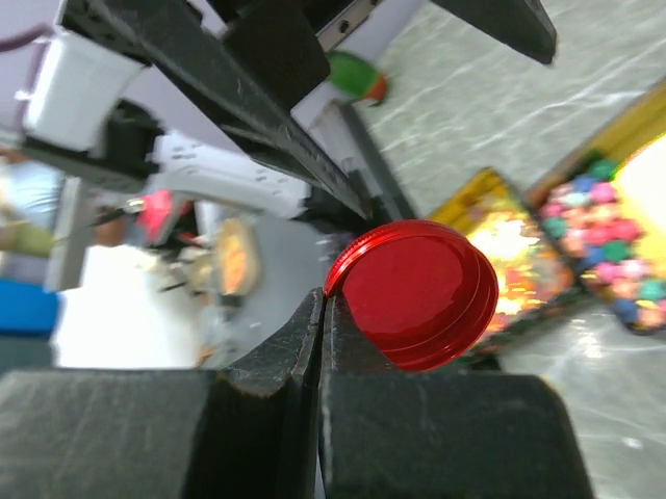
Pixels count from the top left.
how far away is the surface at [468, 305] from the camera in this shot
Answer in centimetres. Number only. 16.4
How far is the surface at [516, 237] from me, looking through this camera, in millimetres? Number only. 474
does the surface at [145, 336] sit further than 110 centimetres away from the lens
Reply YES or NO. YES
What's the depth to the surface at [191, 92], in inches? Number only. 6.4
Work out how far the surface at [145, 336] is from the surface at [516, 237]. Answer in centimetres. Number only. 190.7
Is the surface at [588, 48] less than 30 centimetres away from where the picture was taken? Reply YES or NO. NO
